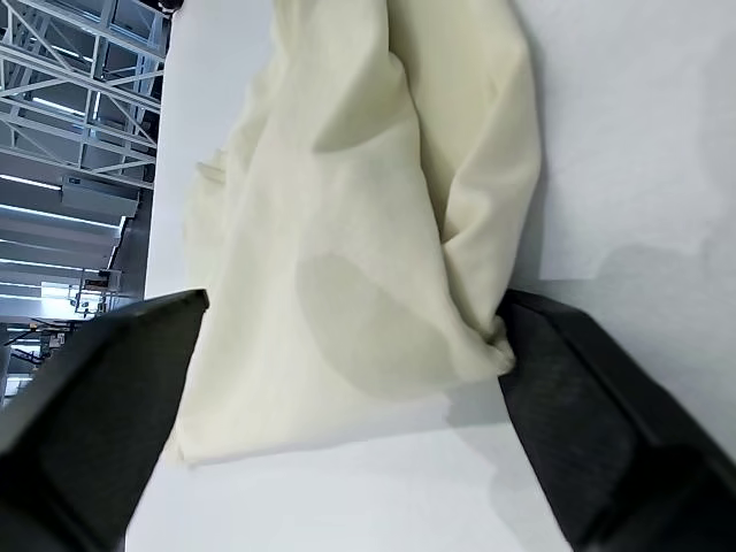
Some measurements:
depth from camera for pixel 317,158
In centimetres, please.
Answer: 11.1 cm
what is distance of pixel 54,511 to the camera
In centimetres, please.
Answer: 4.9 cm
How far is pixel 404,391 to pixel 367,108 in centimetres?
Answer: 8.4 cm
